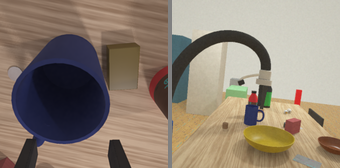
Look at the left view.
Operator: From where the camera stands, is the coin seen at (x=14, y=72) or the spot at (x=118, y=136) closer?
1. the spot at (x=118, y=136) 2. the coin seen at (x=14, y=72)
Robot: 2
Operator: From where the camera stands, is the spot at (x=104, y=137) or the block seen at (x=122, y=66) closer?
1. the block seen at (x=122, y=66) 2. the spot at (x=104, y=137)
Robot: 1
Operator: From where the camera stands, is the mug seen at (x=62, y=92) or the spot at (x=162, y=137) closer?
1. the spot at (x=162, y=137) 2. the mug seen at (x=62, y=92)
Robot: 2
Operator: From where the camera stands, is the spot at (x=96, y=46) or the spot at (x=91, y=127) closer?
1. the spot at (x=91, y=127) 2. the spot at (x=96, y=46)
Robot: 1
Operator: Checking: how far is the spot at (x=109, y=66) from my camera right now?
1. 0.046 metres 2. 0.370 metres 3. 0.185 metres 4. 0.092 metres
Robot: 3
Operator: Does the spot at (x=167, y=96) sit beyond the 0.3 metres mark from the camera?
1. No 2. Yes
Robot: 1
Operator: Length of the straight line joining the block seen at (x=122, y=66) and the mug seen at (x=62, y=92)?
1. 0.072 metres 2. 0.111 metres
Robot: 1
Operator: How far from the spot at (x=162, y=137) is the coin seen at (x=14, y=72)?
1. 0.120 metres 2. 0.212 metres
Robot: 2
